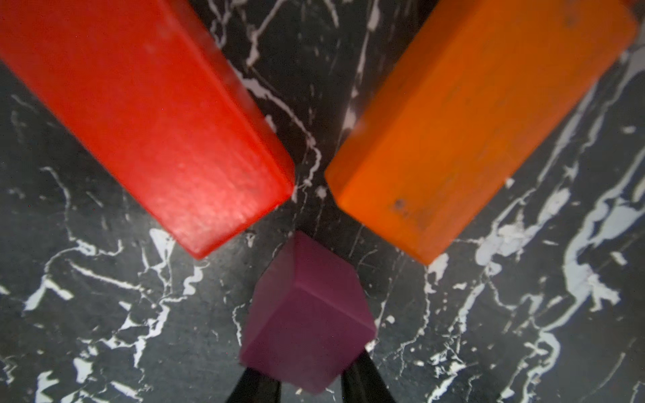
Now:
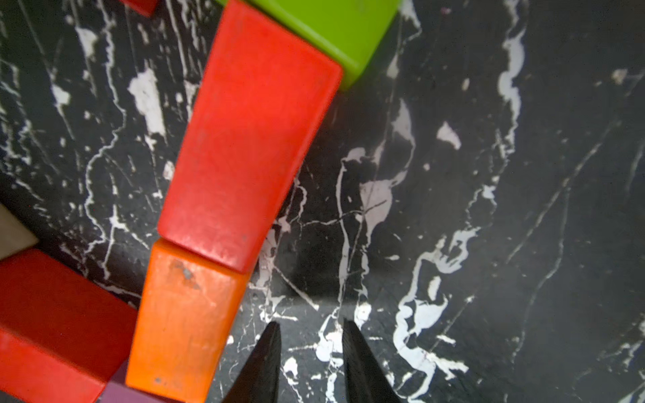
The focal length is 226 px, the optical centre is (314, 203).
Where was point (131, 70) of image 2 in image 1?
out of view
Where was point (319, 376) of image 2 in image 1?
[464, 285]
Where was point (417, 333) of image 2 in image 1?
[596, 245]
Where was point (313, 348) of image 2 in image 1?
[477, 243]
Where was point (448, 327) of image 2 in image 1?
[630, 243]
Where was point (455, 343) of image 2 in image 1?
[625, 265]
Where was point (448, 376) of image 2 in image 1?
[595, 307]
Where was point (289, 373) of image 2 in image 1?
[432, 275]
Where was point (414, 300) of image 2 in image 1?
[616, 198]
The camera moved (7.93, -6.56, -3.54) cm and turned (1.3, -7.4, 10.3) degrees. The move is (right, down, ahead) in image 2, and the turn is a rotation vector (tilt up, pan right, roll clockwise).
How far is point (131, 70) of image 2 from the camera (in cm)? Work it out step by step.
Match in image 1: out of view, so can't triangulate
Estimated depth ~ 8.0 cm
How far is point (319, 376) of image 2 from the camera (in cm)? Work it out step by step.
Match in image 1: (464, 285)
Lens distortion: small, but non-square pixels can throw off triangulation
Estimated depth ~ 12.3 cm
